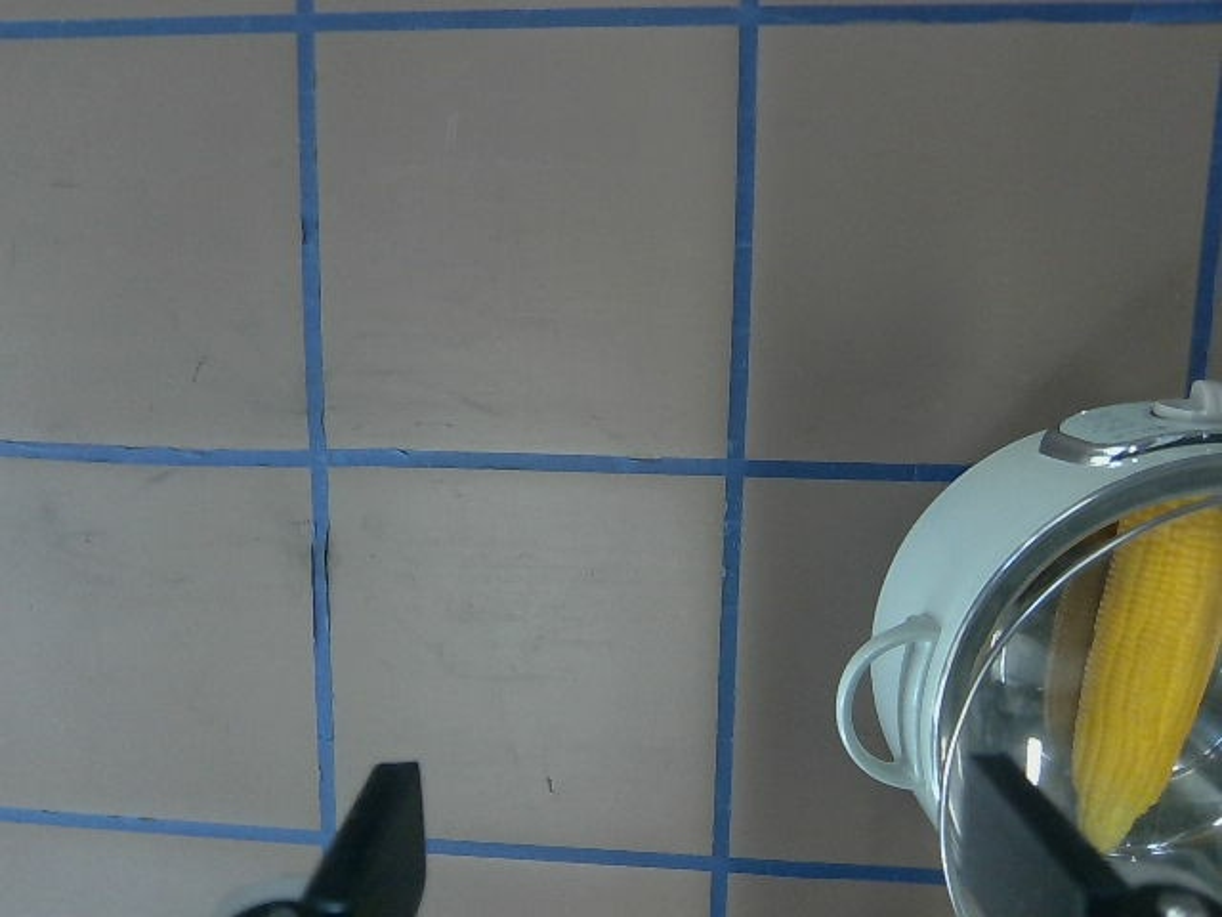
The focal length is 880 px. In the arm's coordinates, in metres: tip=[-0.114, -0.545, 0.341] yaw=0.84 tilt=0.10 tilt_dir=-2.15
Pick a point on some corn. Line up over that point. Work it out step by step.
Corn: at (1156, 640)
Going straight down, the gripper lands at: (695, 490)
Offset right in the image: about 0.206 m
Offset up in the image: about -0.054 m
Image right, in the arm's axes = (cos(yaw), sin(yaw)) = (cos(0.84), sin(0.84)) = (0.667, 0.745)
Image up, in the arm's axes = (-sin(yaw), cos(yaw)) = (-0.745, 0.667)
Move = offset right * image right + offset up * image up = 0.206 * (0.667, 0.745) + (-0.054) * (-0.745, 0.667) = (0.178, 0.117) m
Target = tip + move = (-0.114, -0.545) + (0.178, 0.117) = (0.064, -0.428) m
Distance to move = sqrt(0.178^2 + 0.117^2) = 0.213 m
Lined up already (within 0.02 m)? 0.213 >= 0.02, so no
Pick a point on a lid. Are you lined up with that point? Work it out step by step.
Lid: at (1093, 682)
Going straight down, the gripper lands at: (695, 490)
Offset right in the image: about 0.189 m
Offset up in the image: about -0.082 m
Image right, in the arm's axes = (cos(yaw), sin(yaw)) = (cos(0.84), sin(0.84)) = (0.667, 0.745)
Image up, in the arm's axes = (-sin(yaw), cos(yaw)) = (-0.745, 0.667)
Move = offset right * image right + offset up * image up = 0.189 * (0.667, 0.745) + (-0.082) * (-0.745, 0.667) = (0.187, 0.086) m
Target = tip + move = (-0.114, -0.545) + (0.187, 0.086) = (0.073, -0.459) m
Distance to move = sqrt(0.187^2 + 0.086^2) = 0.206 m
Lined up (within 0.02 m)? 0.206 >= 0.02, so no
